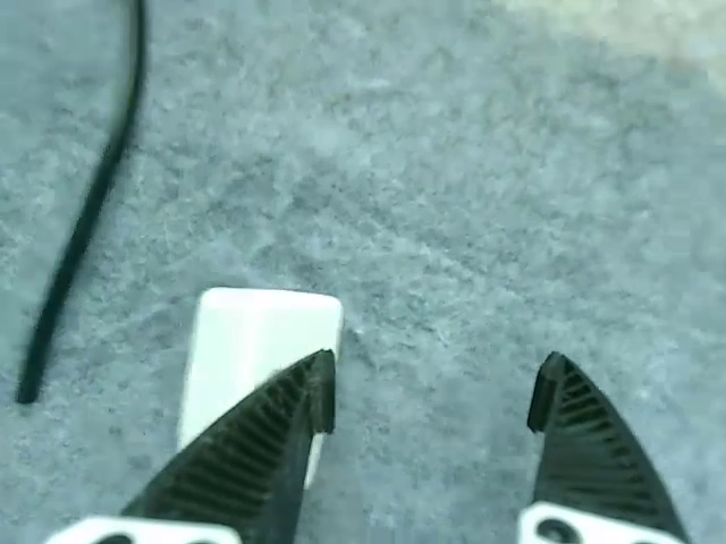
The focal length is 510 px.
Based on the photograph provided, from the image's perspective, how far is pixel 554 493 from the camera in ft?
0.28

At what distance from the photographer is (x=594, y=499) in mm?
83

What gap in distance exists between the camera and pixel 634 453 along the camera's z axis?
0.301ft

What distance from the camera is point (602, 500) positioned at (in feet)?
0.27

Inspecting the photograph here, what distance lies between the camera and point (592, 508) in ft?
0.27

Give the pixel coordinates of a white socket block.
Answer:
(255, 346)

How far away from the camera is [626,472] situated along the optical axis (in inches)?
3.47

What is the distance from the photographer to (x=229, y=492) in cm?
8.6

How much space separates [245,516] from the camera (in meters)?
0.08
